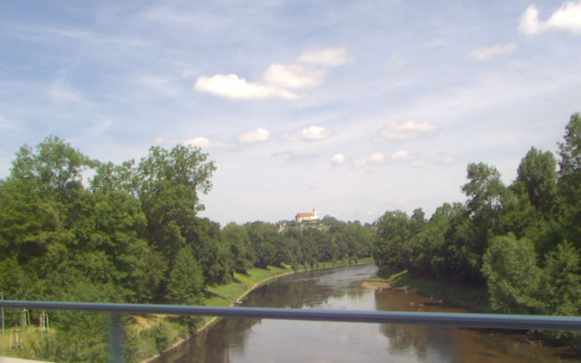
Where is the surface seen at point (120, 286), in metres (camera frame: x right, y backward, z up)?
(-20.10, -72.62, -11.99)

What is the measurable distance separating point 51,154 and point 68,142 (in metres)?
4.03

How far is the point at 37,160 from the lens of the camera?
74.2m

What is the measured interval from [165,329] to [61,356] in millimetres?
27471

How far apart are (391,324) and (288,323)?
27.1 inches

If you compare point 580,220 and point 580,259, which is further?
point 580,220

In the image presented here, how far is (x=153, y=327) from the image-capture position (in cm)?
6963

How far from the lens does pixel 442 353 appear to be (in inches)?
111

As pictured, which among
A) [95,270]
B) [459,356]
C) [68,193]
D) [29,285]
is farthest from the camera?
[68,193]

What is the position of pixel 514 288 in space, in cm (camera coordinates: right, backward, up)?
(2765, -7522, -1280)

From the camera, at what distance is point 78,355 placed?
4444 cm

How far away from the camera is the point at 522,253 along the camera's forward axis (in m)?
74.6

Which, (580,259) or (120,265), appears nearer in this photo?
(580,259)

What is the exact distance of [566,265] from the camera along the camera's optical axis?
74.0 meters

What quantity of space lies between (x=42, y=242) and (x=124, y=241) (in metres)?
9.23

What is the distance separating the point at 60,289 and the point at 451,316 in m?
66.4

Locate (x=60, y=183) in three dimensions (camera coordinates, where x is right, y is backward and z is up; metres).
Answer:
(-26.66, -73.11, -0.38)

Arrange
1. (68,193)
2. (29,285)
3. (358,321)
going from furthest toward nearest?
(68,193), (29,285), (358,321)

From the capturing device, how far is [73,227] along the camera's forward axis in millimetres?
71420

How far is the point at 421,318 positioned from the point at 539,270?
77578 millimetres

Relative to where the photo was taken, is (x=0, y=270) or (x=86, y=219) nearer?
(x=0, y=270)

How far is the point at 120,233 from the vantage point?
73.0m

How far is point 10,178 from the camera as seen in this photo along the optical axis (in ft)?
267
